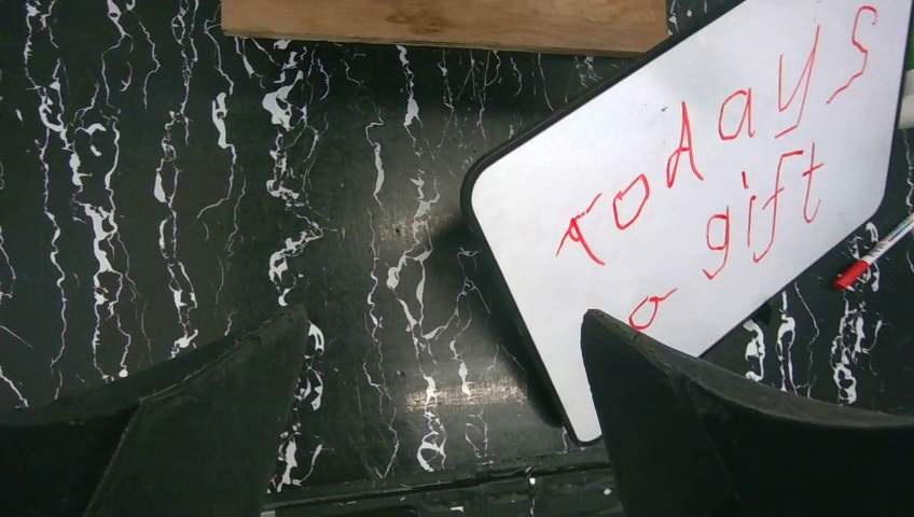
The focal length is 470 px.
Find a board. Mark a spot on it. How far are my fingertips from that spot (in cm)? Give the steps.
Where the fingertips would meet: pixel (441, 318), depth ~ 14.9 cm
Board: pixel (617, 27), depth ~ 47.2 cm
Ahead = object depth - fingertip depth = 47.2 - 14.9 = 32.3 cm
Right of the fingertips ~ 17.4 cm
Down from the fingertips ~ -25.9 cm
Distance = sqrt(ahead**2 + right**2 + down**2) = sqrt(32.3**2 + 17.4**2 + (-25.9)**2) = 44.9 cm
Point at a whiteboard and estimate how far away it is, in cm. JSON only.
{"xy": [636, 225], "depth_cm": 33.4}
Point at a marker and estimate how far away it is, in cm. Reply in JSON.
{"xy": [902, 228], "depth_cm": 51.2}
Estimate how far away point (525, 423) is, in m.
0.449
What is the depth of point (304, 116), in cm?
43.7
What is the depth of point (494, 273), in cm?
29.7
